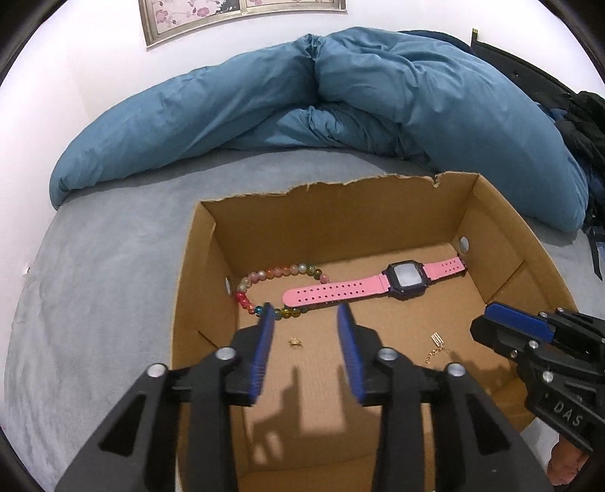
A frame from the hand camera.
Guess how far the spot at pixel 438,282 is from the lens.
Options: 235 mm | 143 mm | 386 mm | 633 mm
235 mm
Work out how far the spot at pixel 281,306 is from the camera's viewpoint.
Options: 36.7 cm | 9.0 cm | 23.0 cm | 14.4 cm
23.0 cm
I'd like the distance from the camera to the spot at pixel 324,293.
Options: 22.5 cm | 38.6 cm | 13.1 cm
22.5 cm
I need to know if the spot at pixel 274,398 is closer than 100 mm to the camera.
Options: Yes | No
No
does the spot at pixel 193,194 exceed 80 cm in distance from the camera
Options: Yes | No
No
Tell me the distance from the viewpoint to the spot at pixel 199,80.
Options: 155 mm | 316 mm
316 mm
